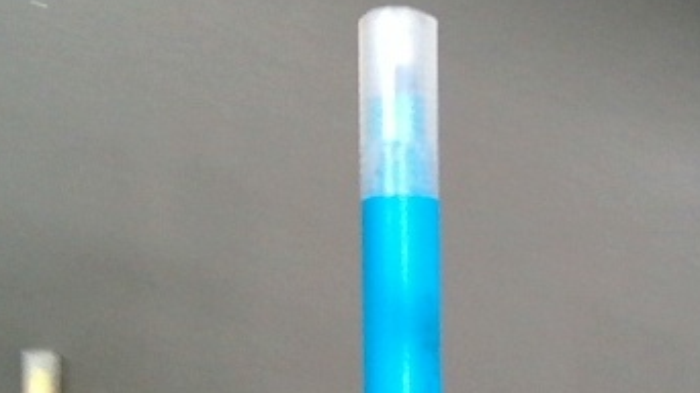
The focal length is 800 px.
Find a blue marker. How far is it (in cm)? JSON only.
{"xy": [398, 37], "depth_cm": 15.1}
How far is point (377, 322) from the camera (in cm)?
15.3
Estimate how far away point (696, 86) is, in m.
0.409
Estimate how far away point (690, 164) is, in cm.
41.5
